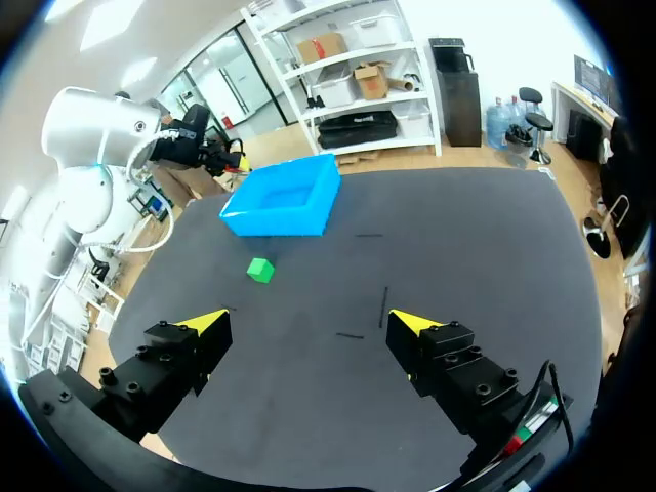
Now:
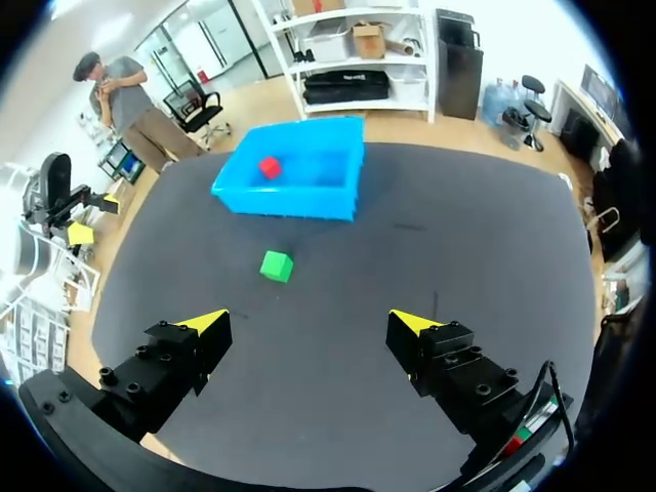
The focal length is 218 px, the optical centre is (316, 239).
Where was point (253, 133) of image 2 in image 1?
[259, 171]
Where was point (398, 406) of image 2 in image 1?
[347, 390]
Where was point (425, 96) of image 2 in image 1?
[431, 130]
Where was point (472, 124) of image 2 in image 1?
[478, 151]
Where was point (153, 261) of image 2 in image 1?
[172, 274]
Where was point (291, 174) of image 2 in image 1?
[284, 204]
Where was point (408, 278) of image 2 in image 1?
[363, 275]
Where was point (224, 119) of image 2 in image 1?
[248, 164]
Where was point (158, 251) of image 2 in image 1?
[177, 266]
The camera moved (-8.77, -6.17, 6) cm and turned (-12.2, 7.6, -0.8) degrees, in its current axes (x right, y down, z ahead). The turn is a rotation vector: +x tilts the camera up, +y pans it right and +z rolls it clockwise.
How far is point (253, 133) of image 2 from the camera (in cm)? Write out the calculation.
Same point in image 1: (259, 171)
Lens distortion: too large to triangulate
Depth by eye ~ 37.8 cm
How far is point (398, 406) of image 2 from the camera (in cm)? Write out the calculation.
Same point in image 1: (347, 390)
Lens distortion: too large to triangulate
Depth by eye ~ 17.6 cm
